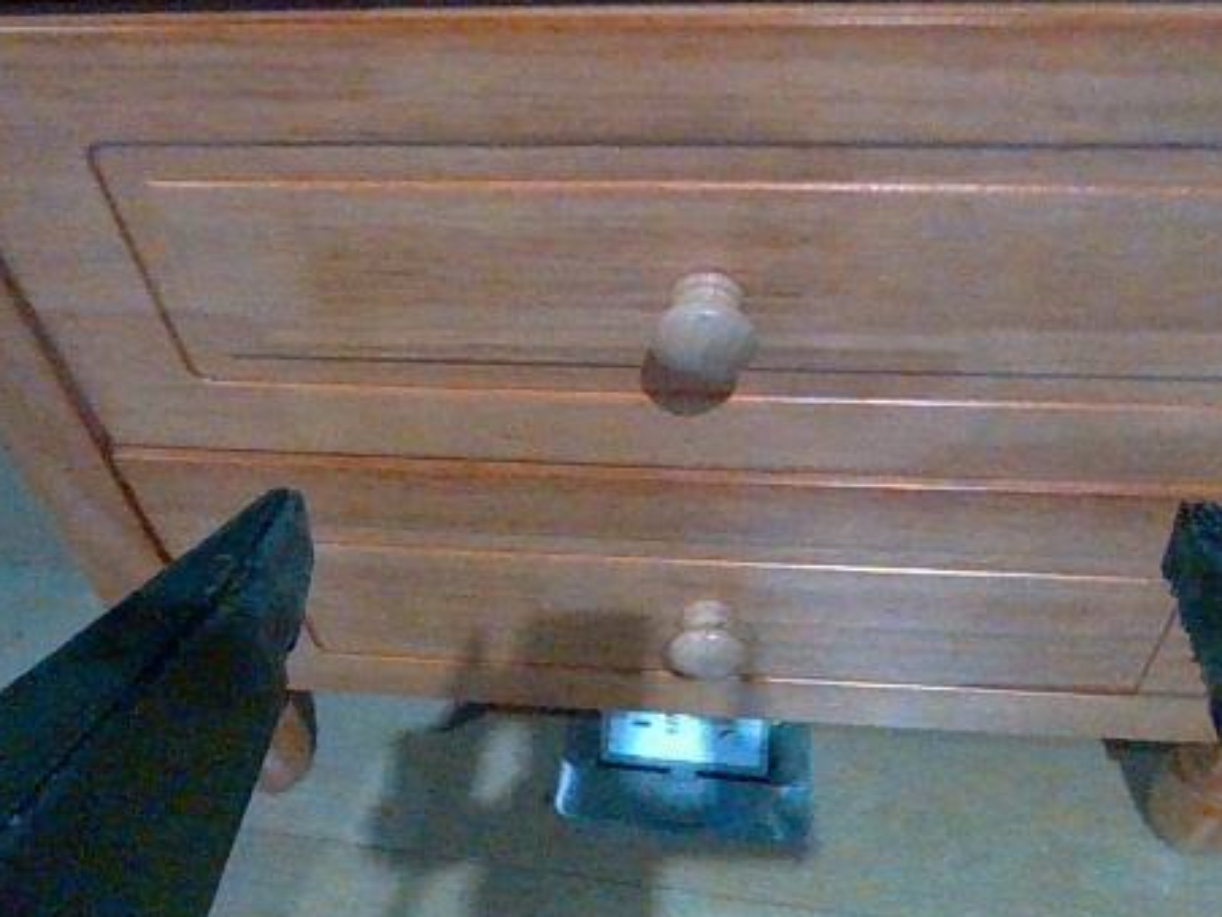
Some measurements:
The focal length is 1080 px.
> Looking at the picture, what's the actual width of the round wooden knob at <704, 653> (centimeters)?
I'd put it at 2.4 centimeters.
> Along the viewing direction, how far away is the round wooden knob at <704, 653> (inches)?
Looks like 14.3 inches.
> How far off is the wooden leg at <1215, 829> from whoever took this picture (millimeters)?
Approximately 464 millimeters.
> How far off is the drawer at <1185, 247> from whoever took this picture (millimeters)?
Estimated at 253 millimeters.
